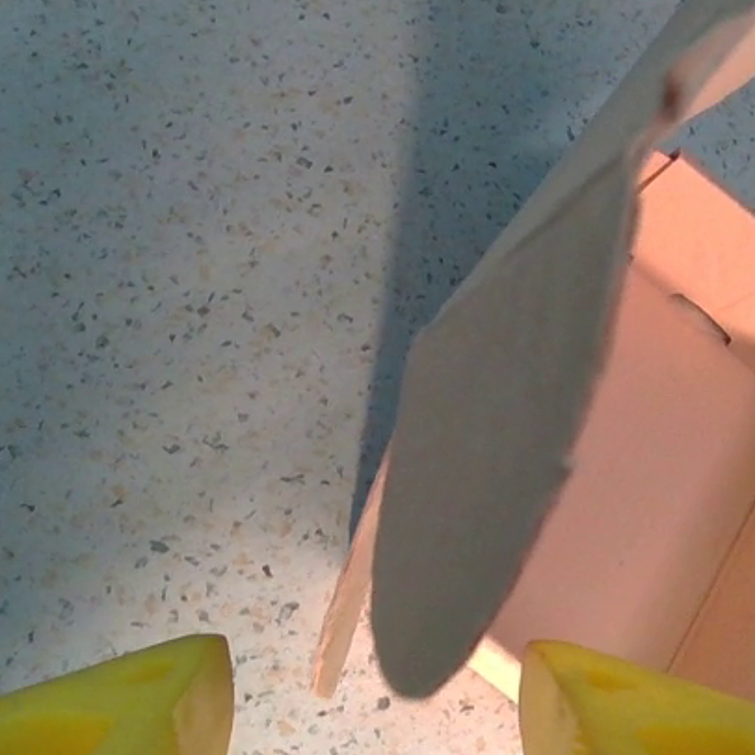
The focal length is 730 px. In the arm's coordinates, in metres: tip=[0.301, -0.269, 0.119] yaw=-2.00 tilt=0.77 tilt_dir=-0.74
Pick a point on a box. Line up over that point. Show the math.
Box: pixel (752, 395)
Spot straight below the gripper: (263, 636)
Offset right in the picture ≈ 0.165 m
Offset up in the picture ≈ 0.079 m
Picture right, in the arm's axes = (cos(yaw), sin(yaw)) = (cos(-2.00), sin(-2.00)) = (-0.416, -0.909)
Picture up, in the arm's axes = (-sin(yaw), cos(yaw)) = (0.909, -0.416)
Move = offset right × picture right + offset up × picture up = 0.165 × (-0.416, -0.909) + 0.079 × (0.909, -0.416) = (0.003, -0.183) m
New position = tip + move = (0.301, -0.269) + (0.003, -0.183) = (0.304, -0.452) m
Length of the move = √(0.003² + (-0.183)²) = 0.183 m
Lined up before moving (within 0.02 m)? 0.183 ≥ 0.02, so no
